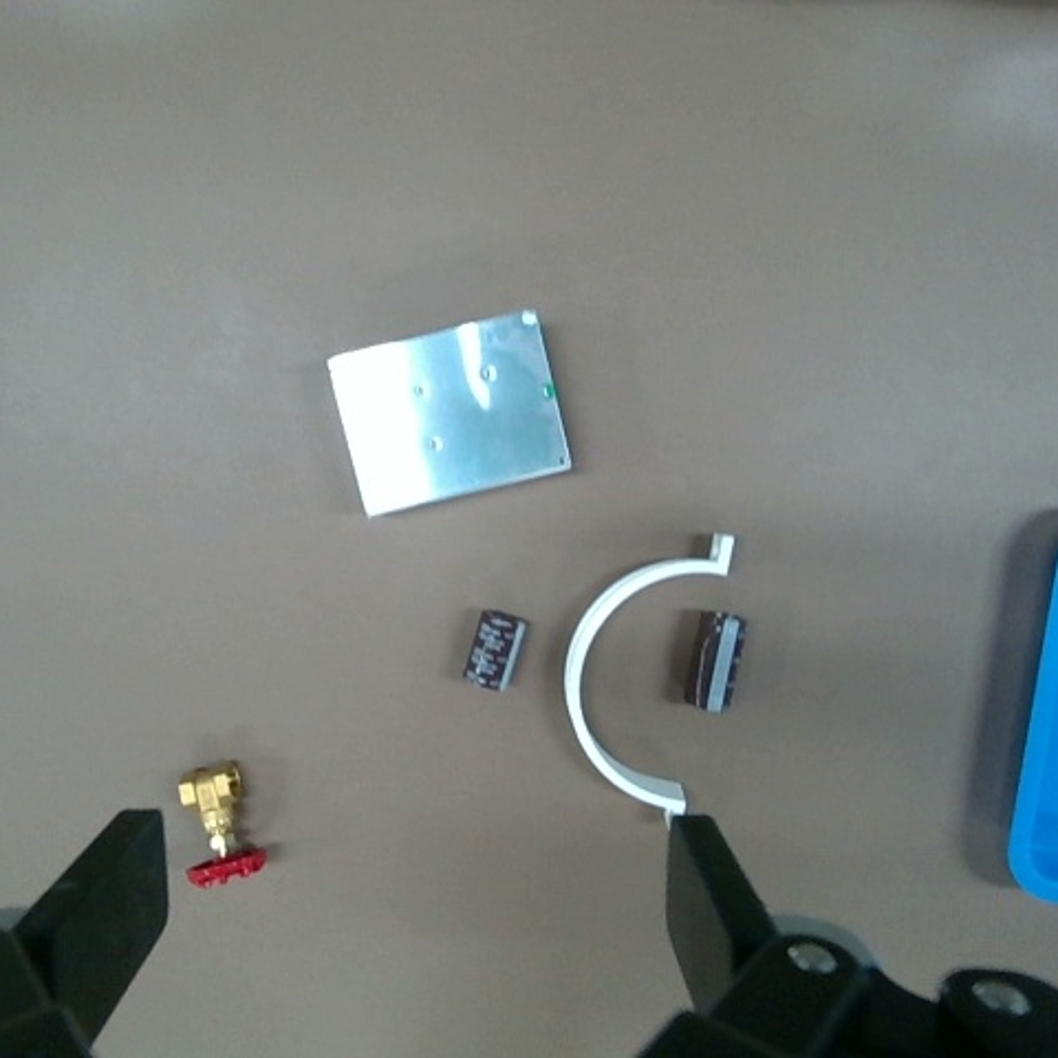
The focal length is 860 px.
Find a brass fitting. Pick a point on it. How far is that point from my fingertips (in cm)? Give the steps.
Where the fingertips would meet: pixel (416, 861), depth ≈ 16.4 cm
Brass fitting: pixel (210, 787), depth ≈ 56.6 cm
Ahead = object depth - fingertip depth = 56.6 - 16.4 = 40.2 cm
Right of the fingertips ≈ -16.2 cm
Down from the fingertips ≈ 10.4 cm
Straight-line distance = sqrt(ahead^2 + right^2 + down^2) = sqrt(40.2^2 + (-16.2)^2 + 10.4^2) = 44.6 cm
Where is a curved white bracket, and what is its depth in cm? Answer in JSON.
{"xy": [655, 792], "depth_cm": 56.2}
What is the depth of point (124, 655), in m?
0.579
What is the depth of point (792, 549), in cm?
57.0
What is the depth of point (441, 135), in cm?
54.5
